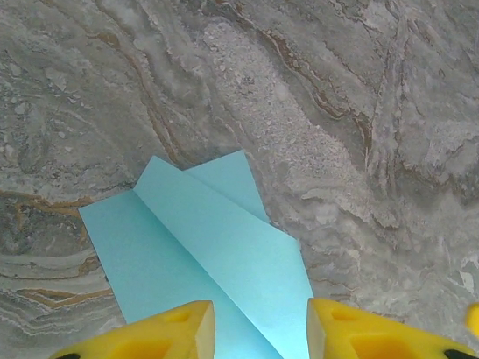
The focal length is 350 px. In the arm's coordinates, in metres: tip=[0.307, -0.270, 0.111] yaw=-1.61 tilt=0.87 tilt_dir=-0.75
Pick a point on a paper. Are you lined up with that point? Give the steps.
Paper: at (188, 236)
Spot straight below the gripper: (139, 287)
Error right in the picture ≈ 0.017 m
Error up in the picture ≈ 0.024 m
Picture right, in the arm's axes = (cos(yaw), sin(yaw)) = (cos(-1.61), sin(-1.61)) = (-0.039, -0.999)
Picture up, in the arm's axes = (-sin(yaw), cos(yaw)) = (0.999, -0.039)
Move = error right × picture right + error up × picture up = 0.017 × (-0.039, -0.999) + 0.024 × (0.999, -0.039) = (0.023, -0.018) m
Target = tip + move = (0.307, -0.270) + (0.023, -0.018) = (0.330, -0.288) m
Length of the move = √(0.023² + (-0.018)²) = 0.029 m
Lined up (within 0.02 m)? 0.029 ≥ 0.02, so no
